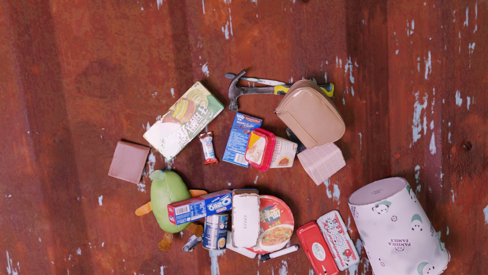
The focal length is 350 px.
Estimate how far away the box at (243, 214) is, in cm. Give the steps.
Opposite edges: (246, 188), (246, 248)
Actual span ≈ 17.8 cm
Span in the image = 248 − 188 = 60 px
Depth = focal length × actual span ÷ span in the image = 350 × 17.8 ÷ 60 = 103.8 cm
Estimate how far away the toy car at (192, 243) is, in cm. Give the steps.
Opposite edges: (184, 252), (203, 233)
Actual span ≈ 8.4 cm
Span in the image = √((203 − 184)² + (252 − 233)²) = 27 px
Depth = focal length × actual span ÷ span in the image = 350 × 8.4 ÷ 27 = 108.9 cm
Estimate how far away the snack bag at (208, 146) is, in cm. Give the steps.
Opposite edges: (205, 133), (211, 164)
Actual span ≈ 9.9 cm
Span in the image = √((211 − 205)² + (164 − 133)²) = 32 px
Depth = focal length × actual span ÷ span in the image = 350 × 9.9 ÷ 32 = 108.3 cm
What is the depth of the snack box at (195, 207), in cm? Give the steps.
Opposite edges: (168, 216), (232, 198)
Actual span ≈ 19.9 cm
Span in the image = √((232 − 168)² + (216 − 198)²) = 66 px
Depth = focal length × actual span ÷ span in the image = 350 × 19.9 ÷ 66 = 105.5 cm
